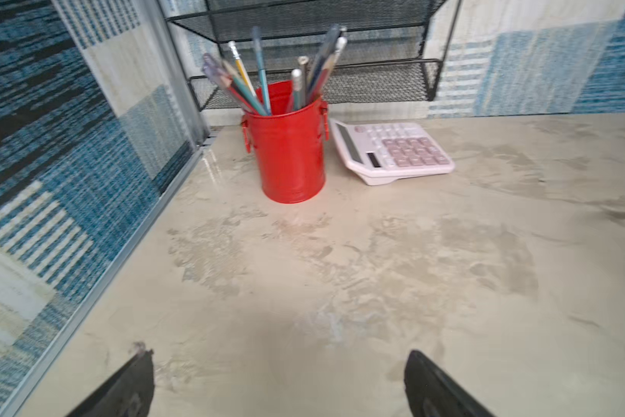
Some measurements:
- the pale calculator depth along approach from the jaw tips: 283 millimetres
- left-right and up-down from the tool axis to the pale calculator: 146 millimetres right and 3 millimetres up
